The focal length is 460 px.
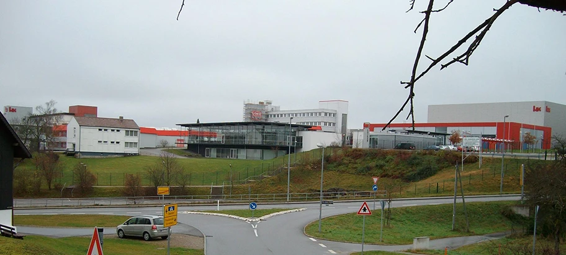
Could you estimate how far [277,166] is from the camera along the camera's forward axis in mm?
72625

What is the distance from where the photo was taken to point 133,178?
53.5m

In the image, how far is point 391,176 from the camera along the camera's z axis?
6594cm

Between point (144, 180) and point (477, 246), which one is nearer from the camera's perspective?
point (477, 246)

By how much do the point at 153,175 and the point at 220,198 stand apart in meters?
8.76

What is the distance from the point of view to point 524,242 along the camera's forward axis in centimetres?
2852

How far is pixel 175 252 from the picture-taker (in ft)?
70.2

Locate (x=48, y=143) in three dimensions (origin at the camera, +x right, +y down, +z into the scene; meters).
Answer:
(-40.03, 2.81, 78.75)

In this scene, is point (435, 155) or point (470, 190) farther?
point (435, 155)

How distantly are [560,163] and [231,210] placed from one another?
26.5m

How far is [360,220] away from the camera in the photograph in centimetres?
3706

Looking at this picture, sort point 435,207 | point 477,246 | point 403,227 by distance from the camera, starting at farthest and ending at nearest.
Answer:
point 435,207 > point 403,227 > point 477,246

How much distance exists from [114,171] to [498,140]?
60789 millimetres

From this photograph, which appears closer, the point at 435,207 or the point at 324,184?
the point at 435,207

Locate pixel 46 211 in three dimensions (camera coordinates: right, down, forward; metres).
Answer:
(-20.91, 7.39, 40.81)

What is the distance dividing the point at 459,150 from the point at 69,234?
194 ft

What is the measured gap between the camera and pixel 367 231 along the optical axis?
3278cm

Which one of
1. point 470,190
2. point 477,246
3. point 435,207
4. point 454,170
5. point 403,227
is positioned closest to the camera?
point 477,246

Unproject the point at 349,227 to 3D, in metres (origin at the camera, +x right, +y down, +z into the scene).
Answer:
(4.94, 7.43, 34.16)

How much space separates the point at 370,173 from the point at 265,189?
16.3 metres

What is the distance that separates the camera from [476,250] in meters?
26.9

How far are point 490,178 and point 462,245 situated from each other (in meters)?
30.0

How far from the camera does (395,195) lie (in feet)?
176
